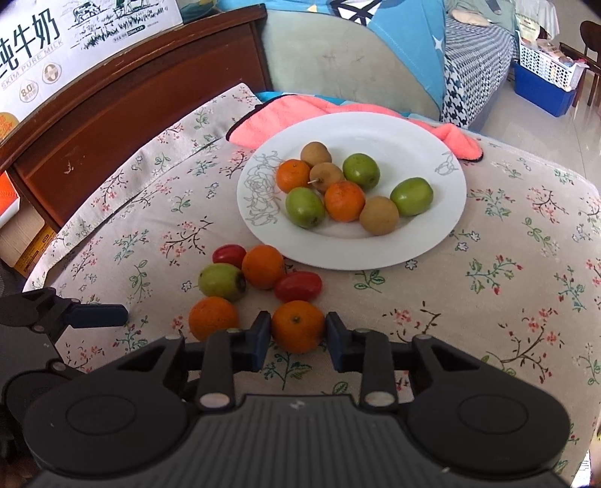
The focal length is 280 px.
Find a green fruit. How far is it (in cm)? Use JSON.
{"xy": [222, 282], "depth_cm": 18.1}
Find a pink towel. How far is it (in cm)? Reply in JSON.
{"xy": [301, 109], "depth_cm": 31.1}
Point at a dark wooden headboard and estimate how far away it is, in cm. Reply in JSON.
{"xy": [132, 113], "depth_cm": 30.2}
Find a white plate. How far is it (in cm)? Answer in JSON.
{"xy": [432, 240], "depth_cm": 17.9}
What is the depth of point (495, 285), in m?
0.163
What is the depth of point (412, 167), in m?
0.234
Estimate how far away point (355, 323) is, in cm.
16.6
